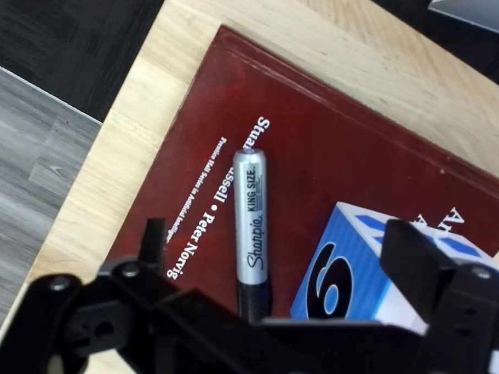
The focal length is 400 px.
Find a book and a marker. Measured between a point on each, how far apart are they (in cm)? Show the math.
Book: at (345, 156), depth ≈ 26.0 cm
Marker: at (250, 159), depth ≈ 24.6 cm
Difference in the image plane ≈ 6.3 cm
Depth difference = 26.0 - 24.6 = 1.4 cm
Distance = √(difference in the image plane² + depth difference²) = √(6.3² + 1.4²) = 6.5 cm
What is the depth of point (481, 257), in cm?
23.9
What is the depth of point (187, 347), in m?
0.09
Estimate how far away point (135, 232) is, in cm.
28.4
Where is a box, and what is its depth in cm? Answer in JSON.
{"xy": [353, 293], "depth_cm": 21.2}
